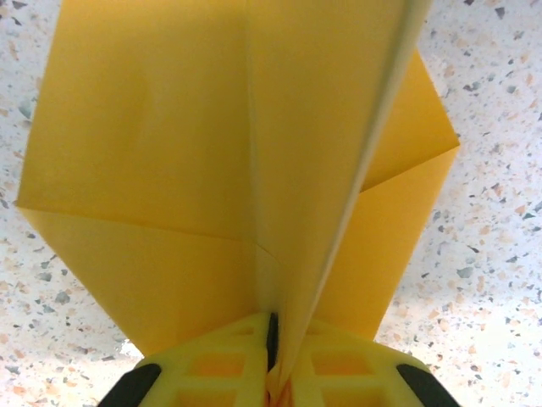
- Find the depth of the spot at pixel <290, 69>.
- 7.4 centimetres.
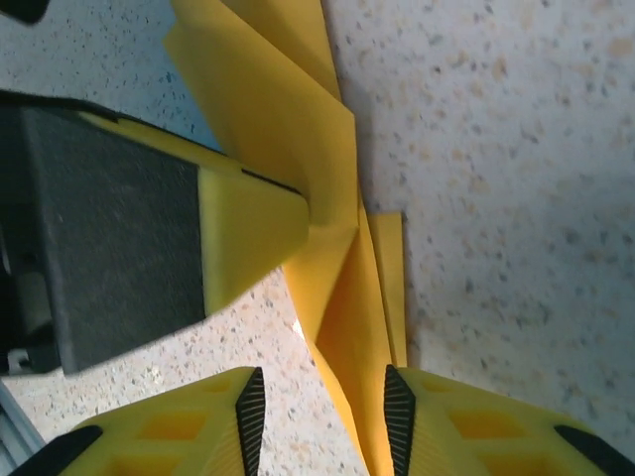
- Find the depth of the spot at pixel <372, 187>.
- 12.0 centimetres.
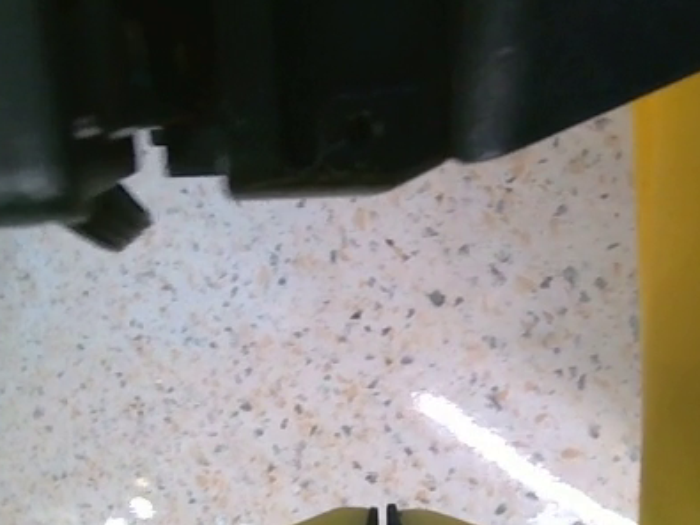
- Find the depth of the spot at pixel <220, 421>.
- 19.8 centimetres.
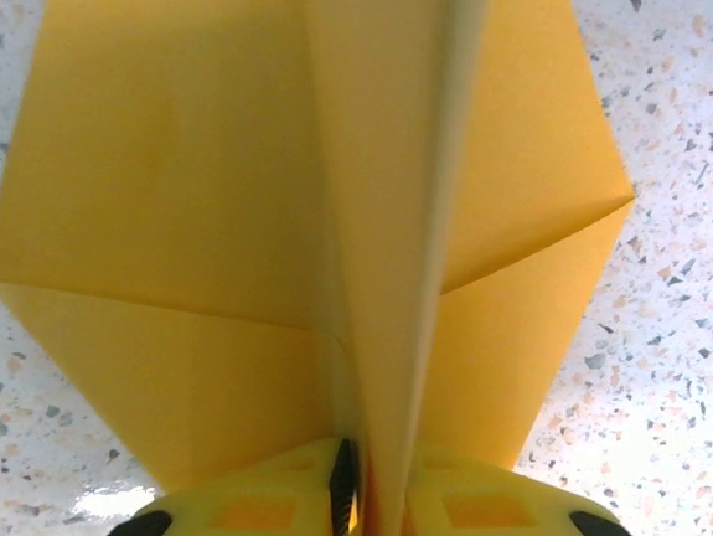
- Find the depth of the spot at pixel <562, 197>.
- 9.1 centimetres.
